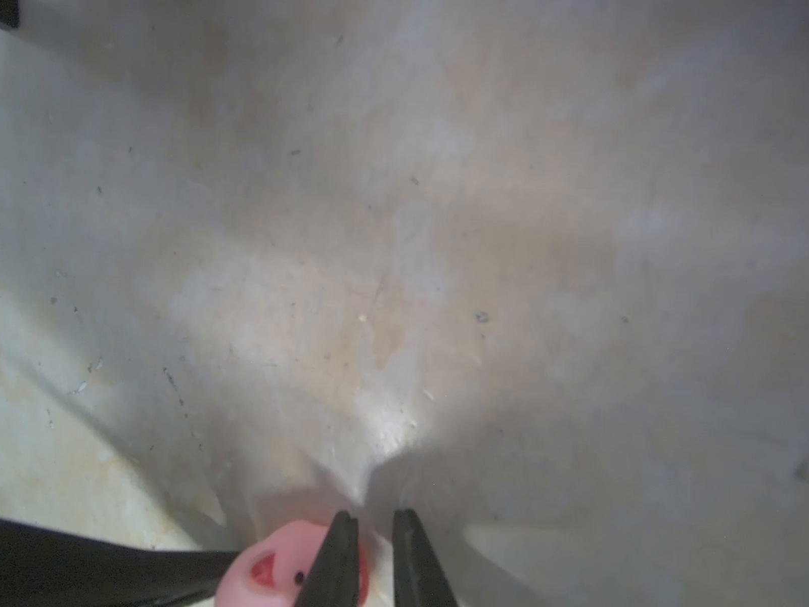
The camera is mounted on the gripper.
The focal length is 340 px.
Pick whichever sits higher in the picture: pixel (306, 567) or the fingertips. The fingertips.
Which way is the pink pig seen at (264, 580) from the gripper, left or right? Left.
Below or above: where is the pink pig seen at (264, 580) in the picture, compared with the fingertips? Below.
